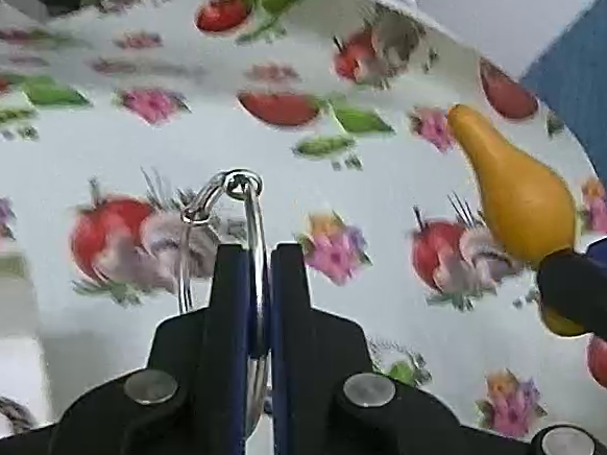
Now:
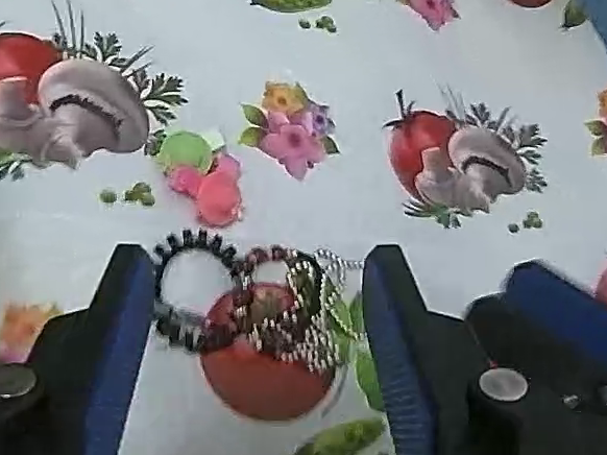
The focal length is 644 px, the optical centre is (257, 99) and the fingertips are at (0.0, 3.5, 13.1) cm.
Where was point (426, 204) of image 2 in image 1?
[443, 293]
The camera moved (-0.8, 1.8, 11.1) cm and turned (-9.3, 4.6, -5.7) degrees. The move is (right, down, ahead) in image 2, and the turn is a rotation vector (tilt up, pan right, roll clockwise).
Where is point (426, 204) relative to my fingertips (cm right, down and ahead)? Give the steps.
In image 1: (443, 293)
Lens distortion: too large to triangulate
Depth ≈ 35.8 cm
Right of the camera ≈ 9.7 cm
Down from the camera ≈ 6.0 cm
Offset = (right, down, depth) − fingertips = (9.7, 6.0, 35.8) − (0.0, 3.5, 13.1) = (9.7, 2.5, 22.7) cm
Between the fingers? no
